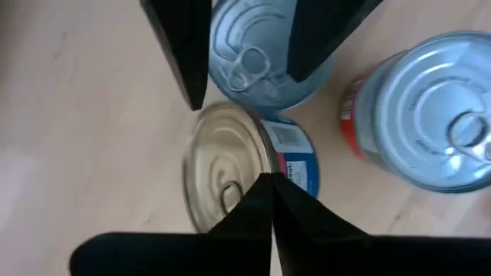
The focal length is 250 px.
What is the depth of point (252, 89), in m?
0.168
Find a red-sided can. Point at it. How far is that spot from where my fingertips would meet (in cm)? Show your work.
Where the fingertips would meet: at (270, 183), depth ≈ 11.0 cm
Red-sided can: at (433, 115), depth ≈ 13.4 cm
Ahead = object depth - fingertip depth = 13.4 - 11.0 = 2.4 cm
Right of the fingertips ≈ 9.2 cm
Down from the fingertips ≈ -3.3 cm
Distance = √(ahead² + right² + down²) = √(2.4² + 9.2² + (-3.3)²) = 10.1 cm
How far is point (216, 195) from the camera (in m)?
0.139
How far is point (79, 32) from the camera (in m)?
0.196
